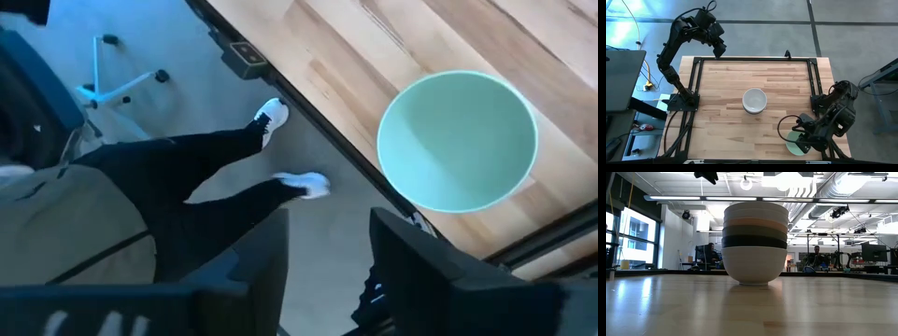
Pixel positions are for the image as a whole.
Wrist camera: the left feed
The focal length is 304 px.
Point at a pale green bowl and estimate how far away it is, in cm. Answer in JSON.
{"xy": [459, 140], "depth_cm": 36.8}
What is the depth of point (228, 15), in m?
0.448
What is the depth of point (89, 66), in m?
1.800
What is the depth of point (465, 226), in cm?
40.9
